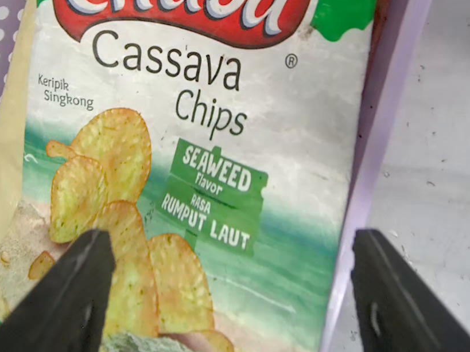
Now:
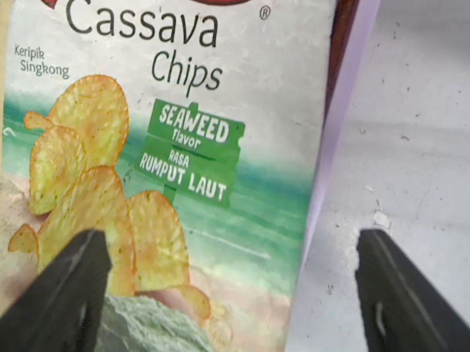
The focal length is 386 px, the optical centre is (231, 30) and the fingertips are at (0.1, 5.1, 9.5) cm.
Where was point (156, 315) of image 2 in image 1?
out of view
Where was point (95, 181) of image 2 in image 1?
[116, 216]
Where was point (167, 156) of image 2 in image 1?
[189, 200]
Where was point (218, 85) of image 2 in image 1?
[242, 131]
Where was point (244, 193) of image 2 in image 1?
[268, 243]
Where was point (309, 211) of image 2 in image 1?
[336, 269]
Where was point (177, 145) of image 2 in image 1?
[199, 190]
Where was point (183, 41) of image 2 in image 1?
[207, 81]
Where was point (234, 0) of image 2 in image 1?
[259, 44]
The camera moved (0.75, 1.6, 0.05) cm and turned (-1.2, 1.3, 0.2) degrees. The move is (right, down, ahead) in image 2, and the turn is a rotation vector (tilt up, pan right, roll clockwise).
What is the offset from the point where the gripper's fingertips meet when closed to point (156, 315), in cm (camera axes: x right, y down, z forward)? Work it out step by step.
In image 1: out of view, so can't triangulate
Depth by eye ≈ 16.5 cm
Right of the camera ≈ -3.2 cm
Down from the camera ≈ 11.4 cm
Offset = (right, down, depth) − fingertips = (-3.2, 11.4, 16.5) − (0.1, 5.1, 9.5) = (-3.3, 6.3, 7.0) cm
Between the fingers? no
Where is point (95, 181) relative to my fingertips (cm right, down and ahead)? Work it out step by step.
In image 1: (116, 216)
Lens distortion: small, but non-square pixels can throw off triangulation
Depth by eye ≈ 18.6 cm
Right of the camera ≈ -6.5 cm
Down from the camera ≈ 6.8 cm
Offset = (right, down, depth) − fingertips = (-6.5, 6.8, 18.6) − (0.1, 5.1, 9.5) = (-6.6, 1.7, 9.1) cm
Between the fingers? no
